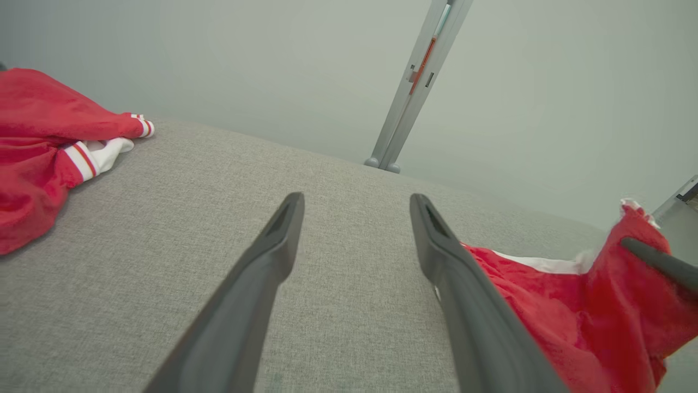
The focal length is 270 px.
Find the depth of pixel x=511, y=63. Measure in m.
Pixel x=511, y=63 sits about 0.622 m away.

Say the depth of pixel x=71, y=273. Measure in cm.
18.3 cm.

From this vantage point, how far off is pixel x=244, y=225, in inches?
I'd say 10.3 in.

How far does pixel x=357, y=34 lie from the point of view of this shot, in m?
Roughly 0.587 m from the viewpoint.

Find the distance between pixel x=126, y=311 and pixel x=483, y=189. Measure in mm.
Estimated: 875 mm.

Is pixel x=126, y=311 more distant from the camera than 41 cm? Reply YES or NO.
NO.

